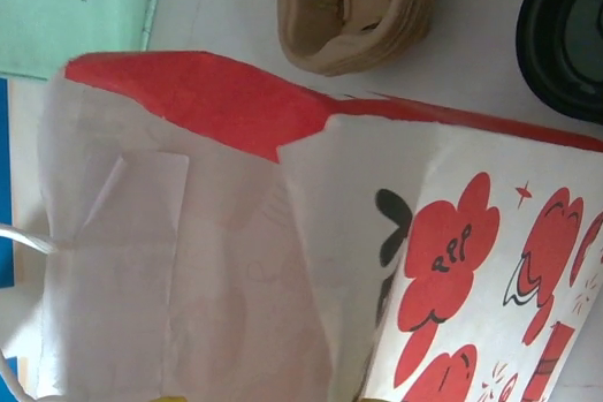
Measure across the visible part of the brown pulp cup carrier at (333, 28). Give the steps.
Actual size ≈ 10.2 cm
Opposite edges: (280, 28), (427, 28)
Size in the image = 427 - 280 = 147 px
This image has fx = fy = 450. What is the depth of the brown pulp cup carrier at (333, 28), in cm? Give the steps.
Depth = focal length × actual size / size in the image = 450 × 10.2 / 147 = 31.2 cm
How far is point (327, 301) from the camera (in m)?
0.088
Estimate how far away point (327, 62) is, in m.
0.299
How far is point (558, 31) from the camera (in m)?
0.215
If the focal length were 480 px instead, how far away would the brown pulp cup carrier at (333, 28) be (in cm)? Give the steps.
Depth = focal length × actual size / size in the image = 480 × 10.2 / 147 = 33.3 cm
